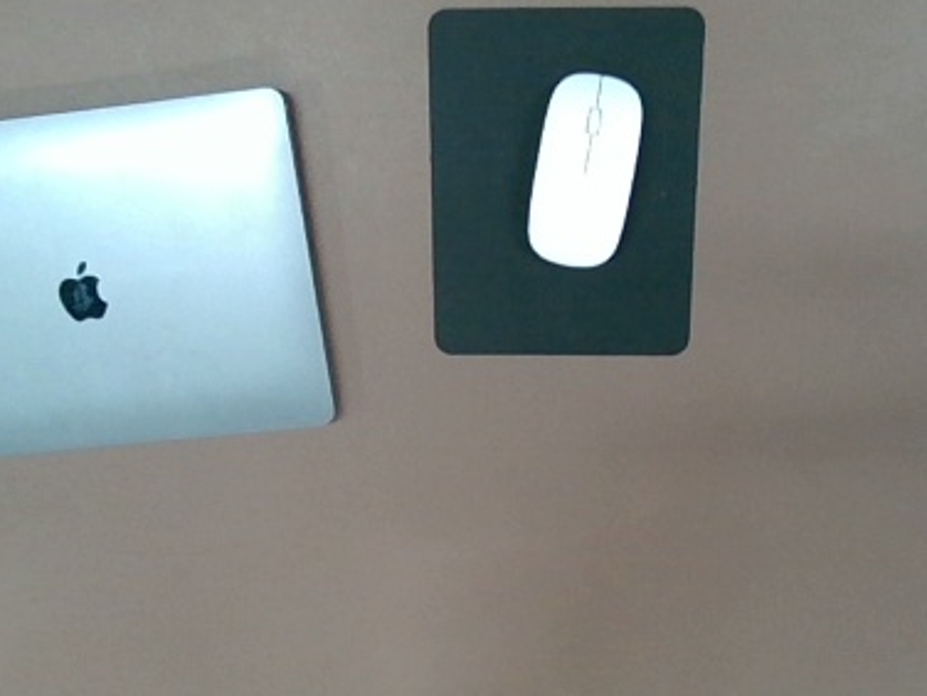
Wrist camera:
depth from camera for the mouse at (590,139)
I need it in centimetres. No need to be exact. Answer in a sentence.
The mouse at (590,139) has a depth from the camera of 56 cm.
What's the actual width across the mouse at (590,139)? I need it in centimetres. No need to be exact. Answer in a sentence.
Width-wise, the mouse at (590,139) comes in at 6 cm.
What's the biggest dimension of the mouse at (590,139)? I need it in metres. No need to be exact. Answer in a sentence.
The true length of the mouse at (590,139), not its pixel size, is 0.11 m.
